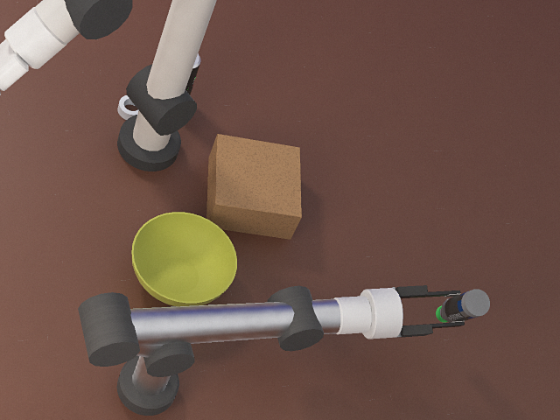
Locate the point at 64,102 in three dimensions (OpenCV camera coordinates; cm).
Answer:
(-41.3, -20.5, 210.8)

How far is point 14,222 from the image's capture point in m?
1.927

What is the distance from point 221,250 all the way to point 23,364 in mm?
402

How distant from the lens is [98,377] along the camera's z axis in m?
1.804

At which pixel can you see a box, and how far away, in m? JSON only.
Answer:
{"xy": [254, 186], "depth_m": 2.018}

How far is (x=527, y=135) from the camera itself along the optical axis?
7.880 feet

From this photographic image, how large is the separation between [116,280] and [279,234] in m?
0.324

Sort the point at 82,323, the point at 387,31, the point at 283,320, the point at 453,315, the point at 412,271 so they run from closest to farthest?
the point at 82,323 < the point at 283,320 < the point at 453,315 < the point at 412,271 < the point at 387,31

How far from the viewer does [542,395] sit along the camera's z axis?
79.64 inches

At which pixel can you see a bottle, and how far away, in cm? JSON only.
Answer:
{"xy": [464, 306], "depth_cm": 184.2}

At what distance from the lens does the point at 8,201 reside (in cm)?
194.8

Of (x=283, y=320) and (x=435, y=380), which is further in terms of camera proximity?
(x=435, y=380)

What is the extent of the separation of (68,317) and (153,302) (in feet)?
0.492

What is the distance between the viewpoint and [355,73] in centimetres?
236.6

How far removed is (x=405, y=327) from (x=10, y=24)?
3.255 feet

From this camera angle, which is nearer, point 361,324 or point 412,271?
point 361,324

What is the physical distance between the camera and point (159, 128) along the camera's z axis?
195.9 centimetres

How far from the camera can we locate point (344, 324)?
1813mm

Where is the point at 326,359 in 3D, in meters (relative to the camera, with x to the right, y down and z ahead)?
(0.083, 0.263, 1.942)
